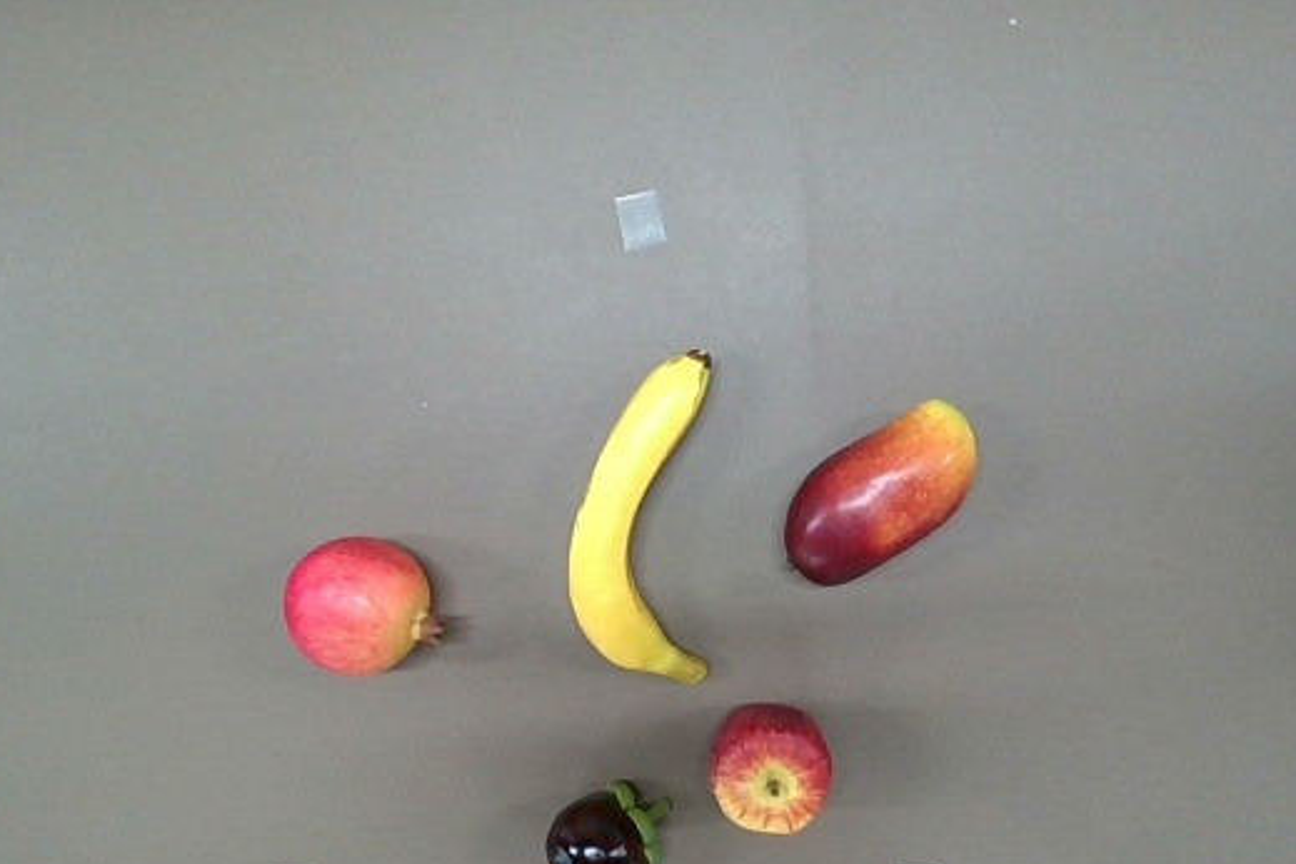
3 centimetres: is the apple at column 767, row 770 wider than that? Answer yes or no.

Yes.

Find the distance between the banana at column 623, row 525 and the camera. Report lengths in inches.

Close to 21.3 inches.

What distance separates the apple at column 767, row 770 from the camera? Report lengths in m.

About 0.516 metres.

